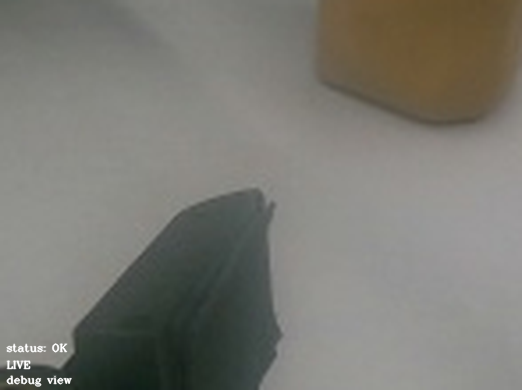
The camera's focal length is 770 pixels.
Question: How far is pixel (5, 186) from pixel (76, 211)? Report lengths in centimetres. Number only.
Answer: 2.0

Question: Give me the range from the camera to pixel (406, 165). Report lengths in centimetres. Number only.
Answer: 23.5

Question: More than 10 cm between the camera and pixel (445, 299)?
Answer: Yes.

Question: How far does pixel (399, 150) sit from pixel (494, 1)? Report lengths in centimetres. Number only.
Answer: 5.4

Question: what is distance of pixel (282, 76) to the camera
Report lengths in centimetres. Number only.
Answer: 27.1

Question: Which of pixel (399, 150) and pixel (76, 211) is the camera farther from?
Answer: pixel (399, 150)

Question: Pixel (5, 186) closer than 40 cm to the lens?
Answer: Yes.

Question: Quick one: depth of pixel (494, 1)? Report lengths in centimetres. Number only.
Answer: 22.5

